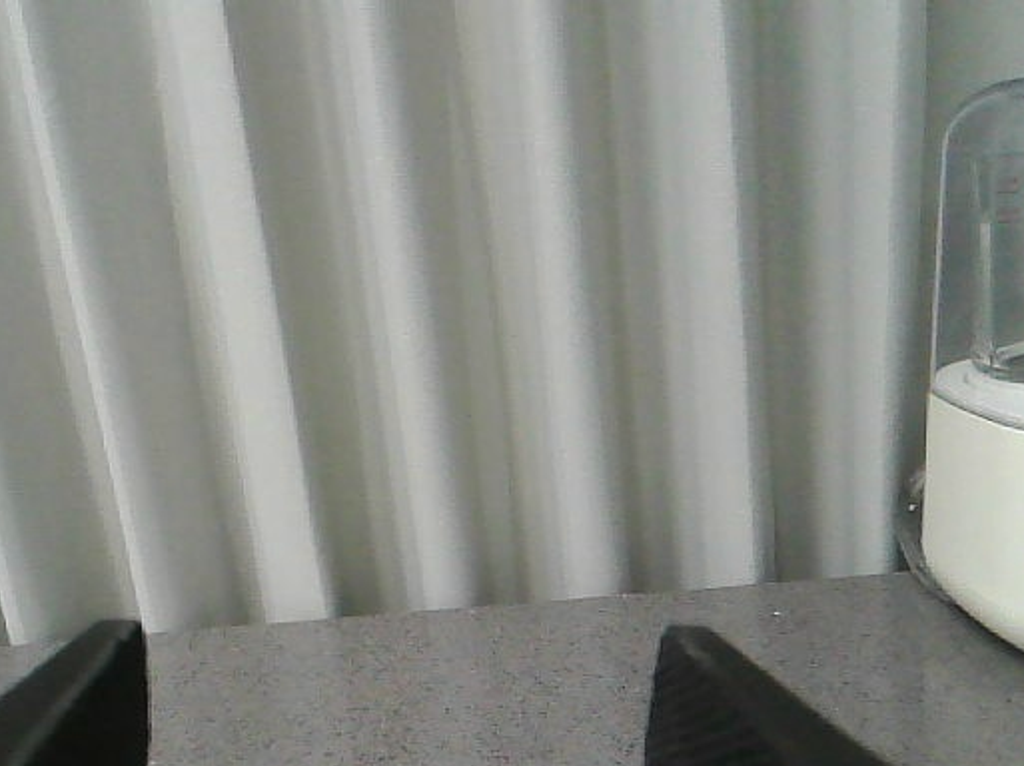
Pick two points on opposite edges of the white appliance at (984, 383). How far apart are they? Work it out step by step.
Actual span ≈ 34.8 cm
Endpoints: (984, 92), (984, 623)
Span in pixels = 623 - 92 = 531 px
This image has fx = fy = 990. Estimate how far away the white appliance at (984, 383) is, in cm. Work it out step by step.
Distance = focal length * actual span / span in pixels = 990 * 34.8 / 531 = 64.9 cm
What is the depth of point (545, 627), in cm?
80.4
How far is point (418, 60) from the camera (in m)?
0.729
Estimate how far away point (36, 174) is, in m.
0.794
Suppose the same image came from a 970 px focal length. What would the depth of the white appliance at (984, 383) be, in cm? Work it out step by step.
Distance = focal length * actual span / span in pixels = 970 * 34.8 / 531 = 63.6 cm
